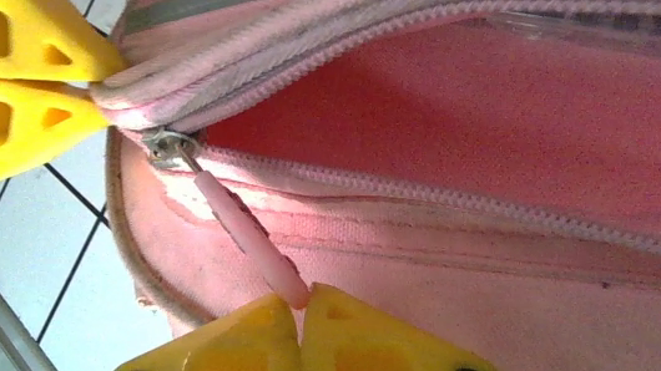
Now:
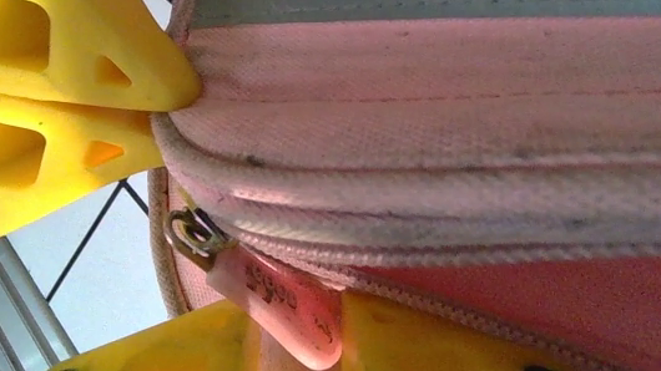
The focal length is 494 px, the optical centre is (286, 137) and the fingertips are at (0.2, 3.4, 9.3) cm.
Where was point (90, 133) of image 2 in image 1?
[46, 102]
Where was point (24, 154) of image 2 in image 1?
[1, 129]
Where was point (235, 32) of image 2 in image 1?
[153, 31]
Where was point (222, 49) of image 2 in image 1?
[145, 43]
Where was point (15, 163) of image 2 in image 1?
out of view
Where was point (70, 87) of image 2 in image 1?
[27, 68]
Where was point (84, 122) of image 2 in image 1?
[40, 94]
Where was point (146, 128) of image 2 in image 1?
[88, 97]
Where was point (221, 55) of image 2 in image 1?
[143, 47]
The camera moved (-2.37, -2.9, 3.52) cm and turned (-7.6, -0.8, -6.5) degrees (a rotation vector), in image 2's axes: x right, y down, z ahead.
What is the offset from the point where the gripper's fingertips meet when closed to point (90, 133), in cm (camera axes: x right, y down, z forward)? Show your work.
Match in image 1: (46, 102)
Lens distortion: small
Without the rotation = (46, 102) rotated by (7.6, 0.8, 6.5) degrees = (59, 8)
Parallax in y = 8 - 133 = -125 px
Pixels from centre = 8 - 137 = -129 px
Depth = (focal length × move down - pixels from centre × move ahead) / parallax = (494 × (-2.9) - (-129) × 3.52) / (-125) = (-1432.6 - (-454.08)) / (-125) = -978.52 / (-125) = 7.8 cm
Right of the camera = (x - centre x) × depth / focal length = (90 - 286) × 7.8 / 494 = -3.1 cm
Down from the camera = (y - centre y) × depth / focal length = (133 - 137) × 7.8 / 494 = -0.1 cm
Offset = (right, down, depth) - fingertips = (-3.1, -0.1, 7.8) - (0.2, 3.4, 9.3) = (-3.3, -3.5, -1.5) cm
Between the fingers? no
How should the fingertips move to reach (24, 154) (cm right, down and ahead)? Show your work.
Match in image 1: (1, 129)
Lens distortion: small
Without the rotation = (1, 129) rotated by (7.6, 0.8, 6.5) degrees = (12, 31)
Parallax in y = 31 - 154 = -123 px
Pixels from centre = 31 - 137 = -106 px
Depth = (focal length × move down - pixels from centre × move ahead) / parallax = (494 × (-2.9) - (-106) × 3.52) / (-123) = (-1432.6 - (-373.12)) / (-123) = -1059.48 / (-123) = 8.6 cm
Right of the camera = (x - centre x) × depth / focal length = (24 - 286) × 8.6 / 494 = -4.6 cm
Down from the camera = (y - centre y) × depth / focal length = (154 - 137) × 8.6 / 494 = 0.3 cm
Offset = (right, down, depth) - fingertips = (-4.6, 0.3, 8.6) - (0.2, 3.4, 9.3) = (-4.8, -3.1, -0.7) cm
Between the fingers? no
